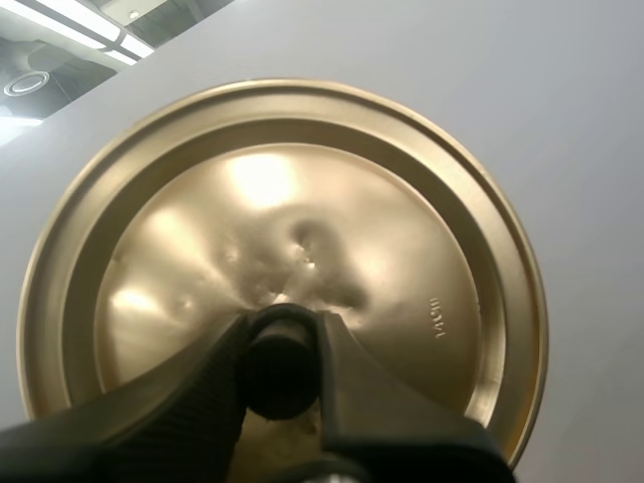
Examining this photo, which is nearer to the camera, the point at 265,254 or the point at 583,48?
the point at 265,254

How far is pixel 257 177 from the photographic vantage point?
163mm

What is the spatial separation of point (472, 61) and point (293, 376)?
0.417m

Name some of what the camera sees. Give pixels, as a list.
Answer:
- lid [403,252]

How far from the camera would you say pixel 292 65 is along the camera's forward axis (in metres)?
0.427

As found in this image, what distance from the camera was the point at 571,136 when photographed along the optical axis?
1.310 ft

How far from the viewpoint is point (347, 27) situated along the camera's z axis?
16.74 inches

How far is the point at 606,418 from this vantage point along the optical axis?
1.585 feet

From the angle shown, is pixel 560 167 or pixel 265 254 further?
pixel 560 167

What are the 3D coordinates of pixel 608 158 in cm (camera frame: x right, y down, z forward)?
(28.8, -8.5, 40.0)

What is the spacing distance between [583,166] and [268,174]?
1.233 ft

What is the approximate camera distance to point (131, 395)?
0.073 m

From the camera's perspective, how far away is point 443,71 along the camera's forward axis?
0.420 metres

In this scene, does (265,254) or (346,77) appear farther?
(346,77)

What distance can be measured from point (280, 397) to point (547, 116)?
417 millimetres

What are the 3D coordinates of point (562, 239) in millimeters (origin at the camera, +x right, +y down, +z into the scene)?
(250, 0, 416)

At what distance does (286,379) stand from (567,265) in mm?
414

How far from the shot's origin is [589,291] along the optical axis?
43.4 centimetres
